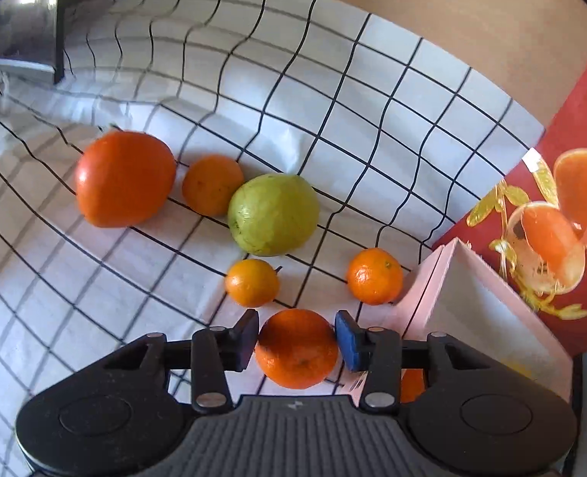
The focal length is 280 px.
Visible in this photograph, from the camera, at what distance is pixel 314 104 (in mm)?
214

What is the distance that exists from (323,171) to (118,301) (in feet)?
0.61

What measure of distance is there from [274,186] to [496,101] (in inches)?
8.22

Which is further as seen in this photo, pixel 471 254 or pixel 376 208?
pixel 376 208

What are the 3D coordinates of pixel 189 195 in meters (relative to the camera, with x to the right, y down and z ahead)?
(-0.079, -0.033, 0.205)

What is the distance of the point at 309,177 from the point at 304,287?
3.47 inches

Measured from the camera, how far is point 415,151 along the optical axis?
24.7 cm

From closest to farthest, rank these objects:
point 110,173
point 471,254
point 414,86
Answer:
point 110,173
point 471,254
point 414,86

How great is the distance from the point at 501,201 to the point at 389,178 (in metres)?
0.10

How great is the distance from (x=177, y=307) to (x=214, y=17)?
27.0 centimetres

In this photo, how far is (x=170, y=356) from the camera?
0.08 m

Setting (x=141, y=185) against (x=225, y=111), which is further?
(x=225, y=111)

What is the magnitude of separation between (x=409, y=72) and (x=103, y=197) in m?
0.26

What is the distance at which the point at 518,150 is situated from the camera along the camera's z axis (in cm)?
20.1

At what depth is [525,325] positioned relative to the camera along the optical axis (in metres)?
0.18

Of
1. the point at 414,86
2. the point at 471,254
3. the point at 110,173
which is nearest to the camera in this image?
the point at 110,173

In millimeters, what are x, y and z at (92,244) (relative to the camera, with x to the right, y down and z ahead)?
(-159, 4, 187)

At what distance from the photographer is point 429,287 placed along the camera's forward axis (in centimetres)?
17.2

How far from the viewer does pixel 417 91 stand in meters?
0.21

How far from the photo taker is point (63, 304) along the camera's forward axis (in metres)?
0.16

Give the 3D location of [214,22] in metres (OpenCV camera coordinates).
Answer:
(-0.078, -0.215, 0.216)

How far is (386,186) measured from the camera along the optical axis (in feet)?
0.78

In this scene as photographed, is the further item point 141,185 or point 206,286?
point 206,286
